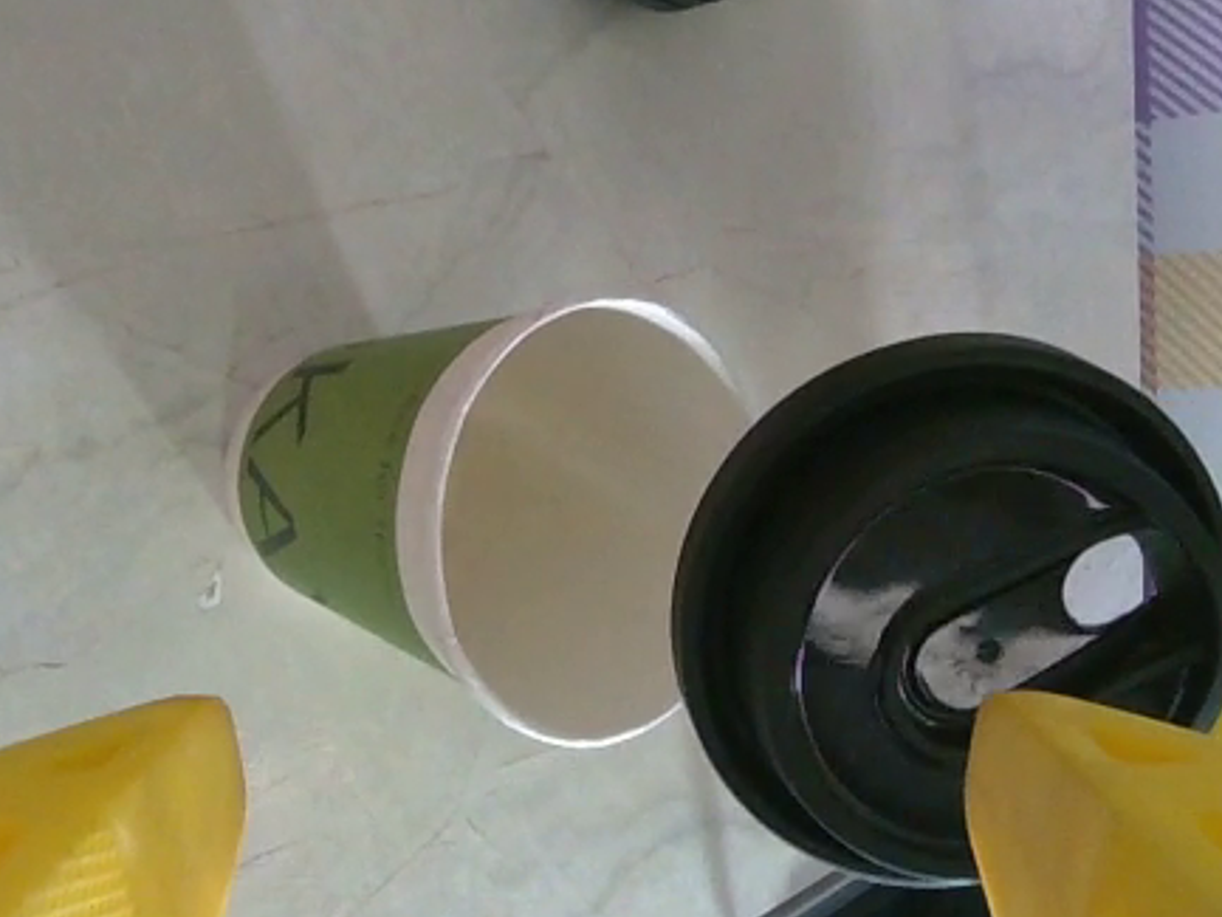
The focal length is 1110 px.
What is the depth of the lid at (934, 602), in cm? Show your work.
True span ≈ 8.6 cm
Endpoints: (708, 752), (1184, 437)
Span in the image = √((1184 - 708)² + (752 - 437)²) = 571 px
Depth = focal length · true span / span in the image = 1110 · 8.6 / 571 = 16.7 cm
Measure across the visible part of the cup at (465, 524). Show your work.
True span ≈ 6.4 cm
Endpoints: (431, 664), (517, 316)
Span in the image = √((517 - 431)² + (664 - 316)²) = 358 px
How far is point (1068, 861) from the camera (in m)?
0.076
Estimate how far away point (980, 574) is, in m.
0.158
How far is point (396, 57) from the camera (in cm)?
30.9
